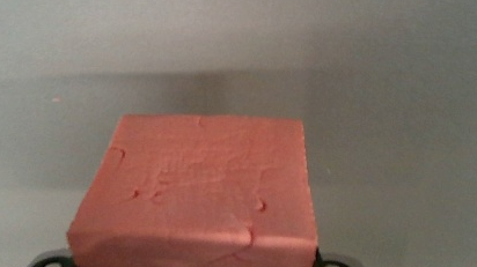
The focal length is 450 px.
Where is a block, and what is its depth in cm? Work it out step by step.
Position in the image: (192, 237)
Edge pixels: (68, 231), (315, 231)
Size in pixels = 315 - 68 = 247 px
True size ~ 6.3 cm
Distance from the camera = focal length * true size / size in pixels = 450 * 6.3 / 247 = 11.5 cm
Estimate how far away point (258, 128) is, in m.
0.155
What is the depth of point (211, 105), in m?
0.210
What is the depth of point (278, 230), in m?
0.115
